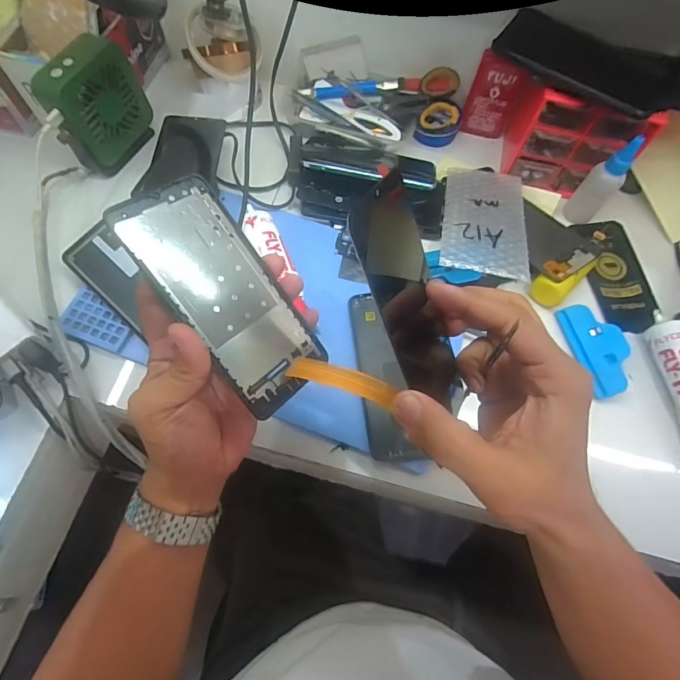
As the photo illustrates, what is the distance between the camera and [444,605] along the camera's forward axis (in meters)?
0.488

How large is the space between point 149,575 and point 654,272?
60.5 centimetres

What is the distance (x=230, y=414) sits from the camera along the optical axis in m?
0.307

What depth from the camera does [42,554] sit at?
16.29 inches

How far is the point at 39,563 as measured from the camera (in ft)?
1.357

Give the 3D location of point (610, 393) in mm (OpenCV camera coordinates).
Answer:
(266, 52, 417)

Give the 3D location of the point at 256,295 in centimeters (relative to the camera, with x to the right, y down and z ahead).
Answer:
(-5.9, -3.1, 29.8)

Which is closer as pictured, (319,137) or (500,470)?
(500,470)

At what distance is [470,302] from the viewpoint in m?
0.233

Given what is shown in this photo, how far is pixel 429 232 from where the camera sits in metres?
0.480

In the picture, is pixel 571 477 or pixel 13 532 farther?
pixel 13 532

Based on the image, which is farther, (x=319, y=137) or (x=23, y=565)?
(x=319, y=137)

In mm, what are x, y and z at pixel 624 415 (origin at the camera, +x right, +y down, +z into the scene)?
(314, 83, 467)

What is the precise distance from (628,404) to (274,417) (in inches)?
15.06

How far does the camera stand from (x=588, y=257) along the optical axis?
0.453 metres

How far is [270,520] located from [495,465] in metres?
0.392

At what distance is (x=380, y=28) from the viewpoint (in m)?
0.522

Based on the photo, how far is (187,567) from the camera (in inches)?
11.94

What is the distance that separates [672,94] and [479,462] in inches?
19.73

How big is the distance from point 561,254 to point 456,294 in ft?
0.954

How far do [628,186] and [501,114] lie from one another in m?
0.192

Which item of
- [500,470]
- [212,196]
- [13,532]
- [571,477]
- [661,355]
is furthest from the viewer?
[661,355]

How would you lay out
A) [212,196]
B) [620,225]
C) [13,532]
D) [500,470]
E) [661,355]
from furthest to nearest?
1. [620,225]
2. [661,355]
3. [13,532]
4. [212,196]
5. [500,470]
